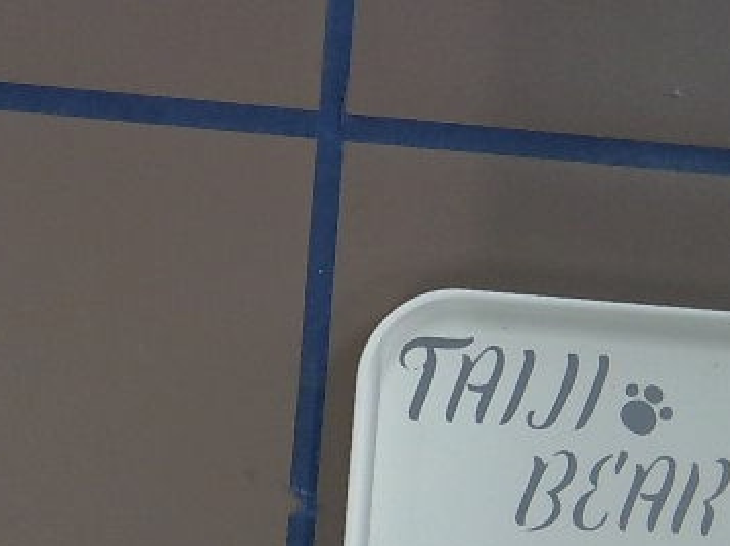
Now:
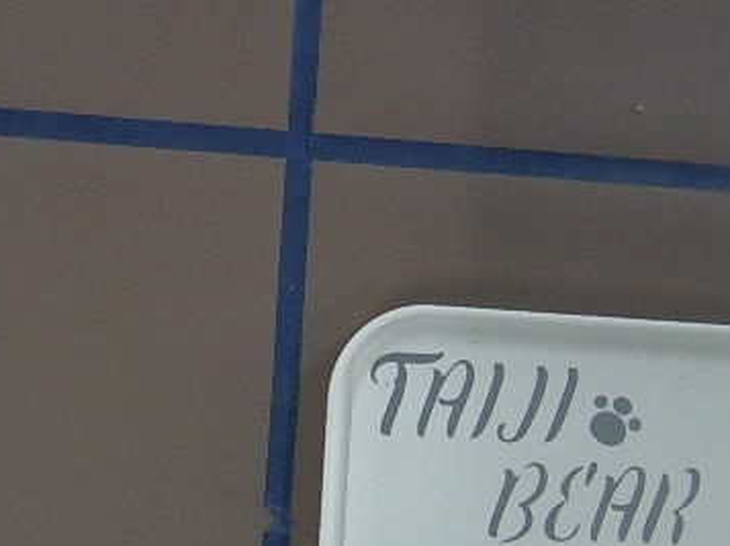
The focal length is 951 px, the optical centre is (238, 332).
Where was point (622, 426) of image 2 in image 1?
[653, 414]
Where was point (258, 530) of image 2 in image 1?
[284, 514]
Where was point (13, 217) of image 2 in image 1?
[41, 195]
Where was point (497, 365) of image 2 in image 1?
[528, 350]
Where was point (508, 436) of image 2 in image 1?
[537, 423]
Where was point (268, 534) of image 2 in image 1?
[294, 518]
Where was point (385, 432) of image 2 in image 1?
[413, 417]
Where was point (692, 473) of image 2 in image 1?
[723, 463]
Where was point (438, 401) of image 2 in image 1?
[467, 387]
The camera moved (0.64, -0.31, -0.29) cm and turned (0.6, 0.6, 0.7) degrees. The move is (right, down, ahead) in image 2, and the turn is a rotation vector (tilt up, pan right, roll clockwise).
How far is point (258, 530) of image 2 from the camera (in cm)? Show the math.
Same point in image 1: (284, 514)
Lens distortion: small
Corrected for the turn = (284, 514) rotated by (-0.6, -0.6, -0.7) degrees = (276, 524)
Disparity in x = 276 − 258 = 18 px
Pixels from centre = 276 − 238 = 38 px
Depth = (focal length × move right − pixels from centre × move ahead) / disparity = (951 × 0.64 − 38 × (-0.29)) / 18 = (608.64 − (-11.02)) / 18 = 619.66 / 18 = 34.4 cm
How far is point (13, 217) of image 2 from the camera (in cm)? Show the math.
Same point in image 1: (41, 195)
Lens distortion: small
Corrected for the turn = (41, 195) rotated by (-0.6, -0.6, -0.7) degrees = (29, 207)
Disparity in x = 29 − 13 = 16 px
Pixels from centre = 29 − 238 = -209 px
Depth = (focal length × move right − pixels from centre × move ahead) / disparity = (951 × 0.64 − (-209) × (-0.29)) / 16 = (608.64 − 60.61) / 16 = 548.03 / 16 = 34.3 cm
